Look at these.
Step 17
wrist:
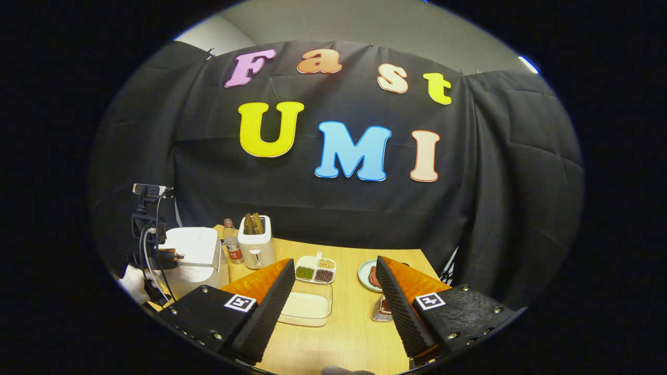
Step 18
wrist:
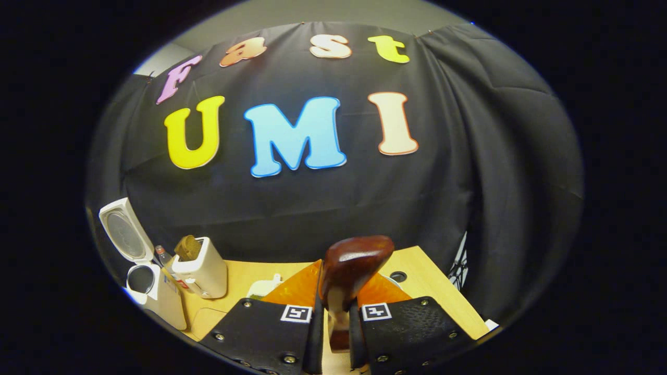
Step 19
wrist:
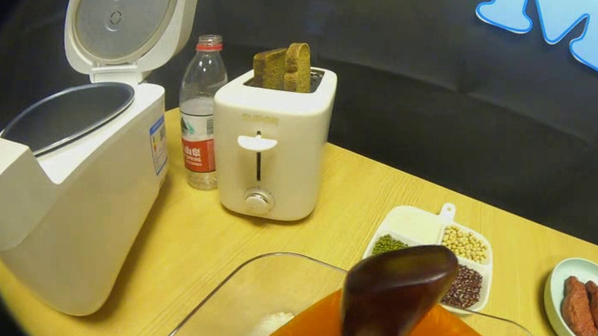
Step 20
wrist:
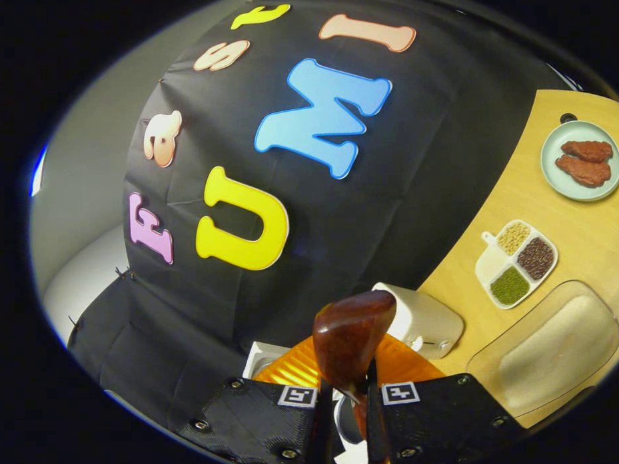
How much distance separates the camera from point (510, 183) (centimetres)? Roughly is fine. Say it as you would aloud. thirty-two centimetres
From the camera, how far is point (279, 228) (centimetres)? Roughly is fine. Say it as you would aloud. sixty-one centimetres
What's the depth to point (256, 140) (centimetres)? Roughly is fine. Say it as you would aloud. fifty-three centimetres
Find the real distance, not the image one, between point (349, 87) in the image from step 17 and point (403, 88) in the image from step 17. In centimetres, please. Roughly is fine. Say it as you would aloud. thirty centimetres
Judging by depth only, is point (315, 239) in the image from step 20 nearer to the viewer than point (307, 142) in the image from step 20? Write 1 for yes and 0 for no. 0
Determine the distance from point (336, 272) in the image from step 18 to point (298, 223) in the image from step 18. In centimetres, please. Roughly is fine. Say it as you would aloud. fifty-six centimetres
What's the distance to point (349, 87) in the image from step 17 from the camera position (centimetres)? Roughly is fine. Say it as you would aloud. sixty-six centimetres
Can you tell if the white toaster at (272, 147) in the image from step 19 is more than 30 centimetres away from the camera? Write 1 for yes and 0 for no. 0
